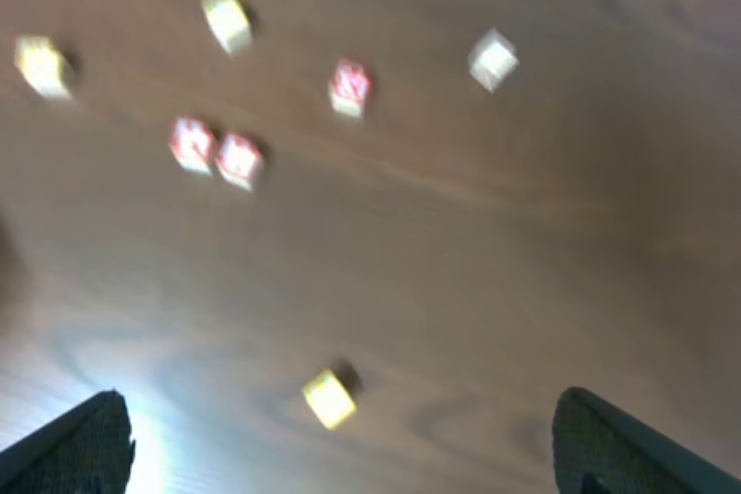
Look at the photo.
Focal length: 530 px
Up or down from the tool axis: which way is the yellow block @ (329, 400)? down
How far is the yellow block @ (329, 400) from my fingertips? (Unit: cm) ~36.6 cm
